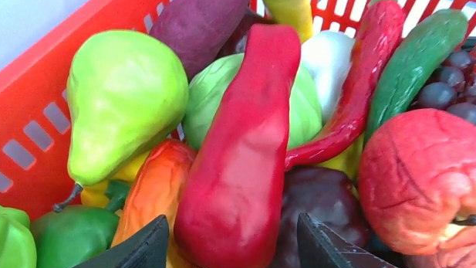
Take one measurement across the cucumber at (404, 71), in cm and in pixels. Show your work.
True size ≈ 2.7 cm
Edge pixels: (389, 59), (422, 86)
Size in the image = √((422 - 389)² + (86 - 59)²) = 43 px
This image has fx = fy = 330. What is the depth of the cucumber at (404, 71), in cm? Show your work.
Distance from the camera = focal length · true size / size in the image = 330 · 2.7 / 43 = 20.7 cm
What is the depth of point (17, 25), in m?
0.208
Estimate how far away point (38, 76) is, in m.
0.185
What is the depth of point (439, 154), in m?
0.137
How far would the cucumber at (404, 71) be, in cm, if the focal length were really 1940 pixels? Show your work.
Distance from the camera = focal length · true size / size in the image = 1940 · 2.7 / 43 = 121.8 cm
